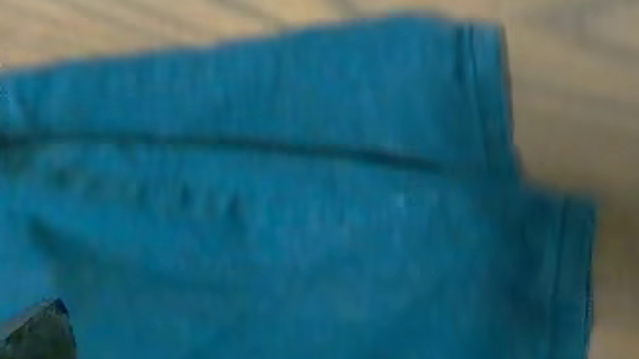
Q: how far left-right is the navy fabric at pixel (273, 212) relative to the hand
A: Left by 4.4cm
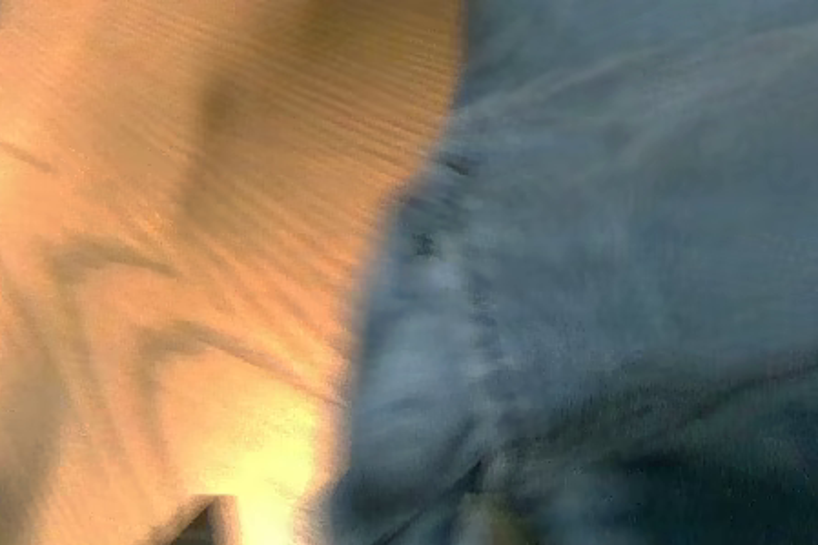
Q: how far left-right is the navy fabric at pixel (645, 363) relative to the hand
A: Right by 7.8cm
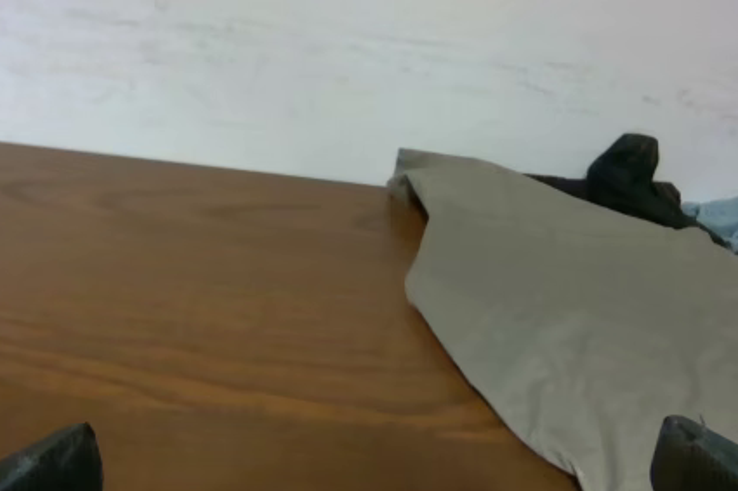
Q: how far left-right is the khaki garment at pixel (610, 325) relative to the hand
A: Right by 15.6cm
